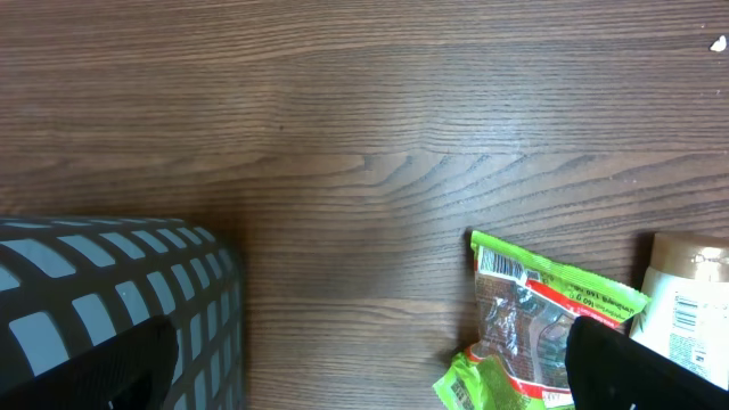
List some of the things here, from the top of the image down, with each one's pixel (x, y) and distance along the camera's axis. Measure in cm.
1. dark gray plastic basket: [68, 285]; 13.7 cm
2. green snack packet: [529, 302]; 27.2 cm
3. white bottle: [686, 320]; 26.3 cm

